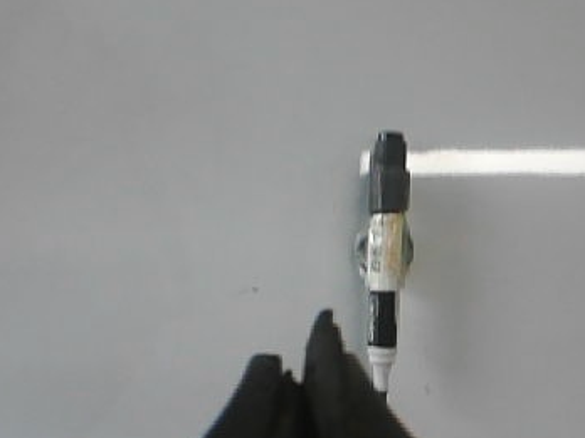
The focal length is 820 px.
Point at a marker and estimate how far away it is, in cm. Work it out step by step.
Position in the image: (390, 249)
Edges: (365, 263), (409, 263)
Size in pixels = 409 − 365 = 44 px
Actual size ≈ 2.3 cm
Distance from the camera = focal length × actual size / size in pixels = 820 × 2.3 / 44 = 42.9 cm
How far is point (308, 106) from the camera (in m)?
0.424
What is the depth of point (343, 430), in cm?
9.5
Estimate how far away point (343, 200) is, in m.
0.424
